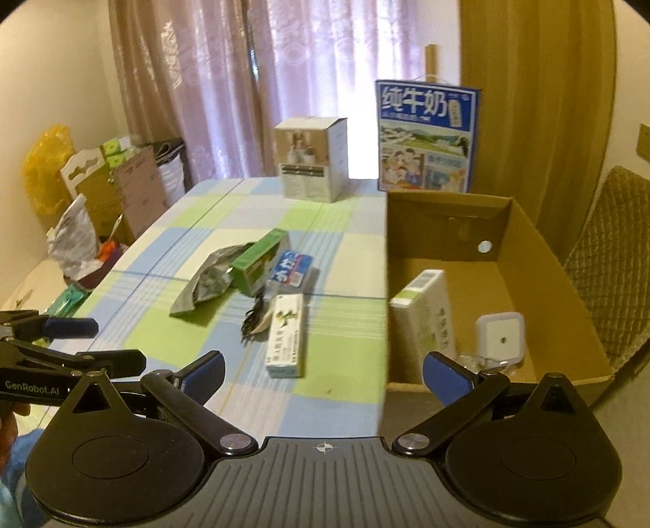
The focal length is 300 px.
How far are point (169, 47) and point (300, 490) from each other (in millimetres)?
2024

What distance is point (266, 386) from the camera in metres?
0.352

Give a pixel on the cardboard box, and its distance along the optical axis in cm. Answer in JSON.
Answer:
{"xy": [549, 260], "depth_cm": 29.9}

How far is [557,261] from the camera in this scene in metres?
0.280

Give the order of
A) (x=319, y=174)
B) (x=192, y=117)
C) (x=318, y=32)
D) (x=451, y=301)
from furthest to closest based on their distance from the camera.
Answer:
1. (x=192, y=117)
2. (x=318, y=32)
3. (x=319, y=174)
4. (x=451, y=301)

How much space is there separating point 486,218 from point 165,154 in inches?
63.76

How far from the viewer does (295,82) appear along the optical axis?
4.409 ft

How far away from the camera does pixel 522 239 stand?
37.9 cm

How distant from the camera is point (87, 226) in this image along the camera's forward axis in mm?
1020

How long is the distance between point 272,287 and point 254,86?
139.5 cm

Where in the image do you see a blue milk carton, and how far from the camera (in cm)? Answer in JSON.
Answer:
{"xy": [427, 136], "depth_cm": 57.4}

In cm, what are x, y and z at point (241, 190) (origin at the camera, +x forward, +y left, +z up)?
(79.7, 22.6, 25.0)

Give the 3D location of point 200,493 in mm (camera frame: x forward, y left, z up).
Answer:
(39, 21, -36)

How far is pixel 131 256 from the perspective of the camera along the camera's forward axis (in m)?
0.604

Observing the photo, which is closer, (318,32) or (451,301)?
(451,301)

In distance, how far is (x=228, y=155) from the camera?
161.7cm

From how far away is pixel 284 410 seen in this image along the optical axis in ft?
1.068

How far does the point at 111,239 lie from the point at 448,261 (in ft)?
4.329

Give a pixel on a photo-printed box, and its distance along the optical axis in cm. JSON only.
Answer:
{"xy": [311, 159], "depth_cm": 63.7}

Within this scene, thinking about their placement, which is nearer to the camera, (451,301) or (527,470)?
(527,470)

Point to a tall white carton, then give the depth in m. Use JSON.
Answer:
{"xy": [425, 317], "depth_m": 0.284}
